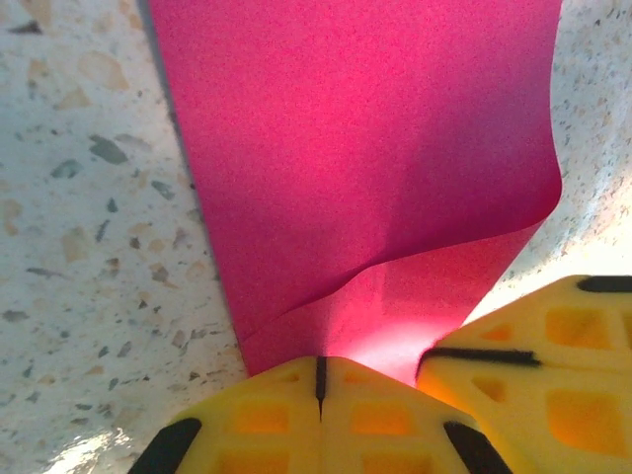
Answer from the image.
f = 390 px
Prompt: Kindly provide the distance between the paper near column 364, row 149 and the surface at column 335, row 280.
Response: Close to 0.029 metres.

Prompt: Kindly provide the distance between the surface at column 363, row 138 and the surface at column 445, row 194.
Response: Close to 0.031 metres.

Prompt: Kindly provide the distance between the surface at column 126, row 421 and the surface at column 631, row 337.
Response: Close to 0.097 metres.

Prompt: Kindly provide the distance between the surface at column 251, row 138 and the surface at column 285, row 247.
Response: Close to 0.022 metres.

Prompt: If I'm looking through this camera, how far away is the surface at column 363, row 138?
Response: It's 0.076 metres away.

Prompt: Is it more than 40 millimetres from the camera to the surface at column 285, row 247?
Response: yes

